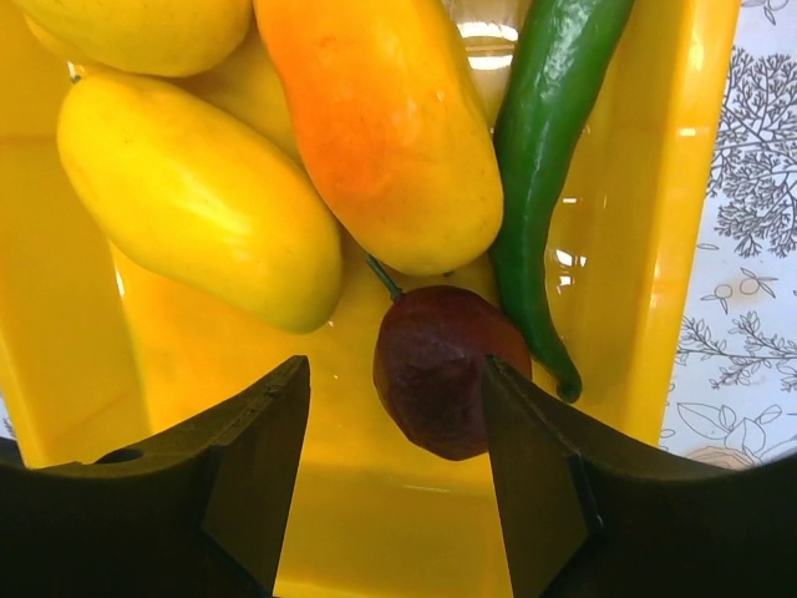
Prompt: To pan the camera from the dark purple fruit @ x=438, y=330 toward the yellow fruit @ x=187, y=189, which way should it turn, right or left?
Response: left

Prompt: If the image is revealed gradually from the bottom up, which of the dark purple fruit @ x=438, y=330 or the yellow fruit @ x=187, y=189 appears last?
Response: the yellow fruit

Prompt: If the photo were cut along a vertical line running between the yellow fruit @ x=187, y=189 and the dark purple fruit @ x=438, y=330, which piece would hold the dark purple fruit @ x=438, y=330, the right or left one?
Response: right

